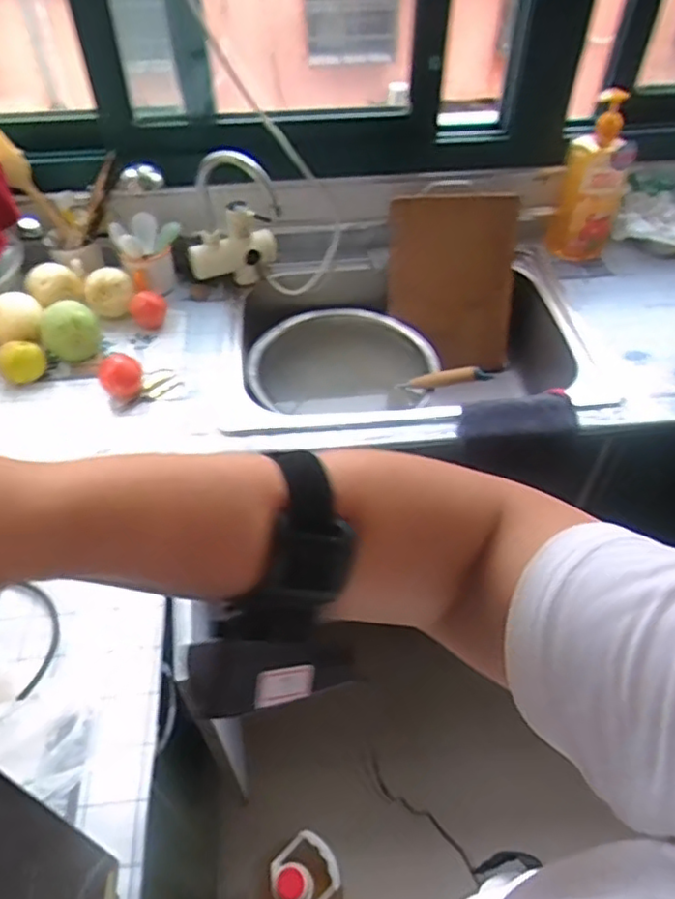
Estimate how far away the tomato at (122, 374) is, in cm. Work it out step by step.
Endpoints: (120, 352), (120, 402)
True size: about 7.5 cm
Size in the image = 402 - 352 = 50 px
Focal length: about 630 px
Distance from the camera = focal length * true size / size in the image = 630 * 7.5 / 50 = 94.5 cm
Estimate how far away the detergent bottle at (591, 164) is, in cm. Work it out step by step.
Endpoints: (621, 89), (569, 262)
True size: about 33.2 cm
Size in the image = sqrt((621 - 569)^2 + (262 - 89)^2) = 181 px
Distance from the camera = focal length * true size / size in the image = 630 * 33.2 / 181 = 115.6 cm
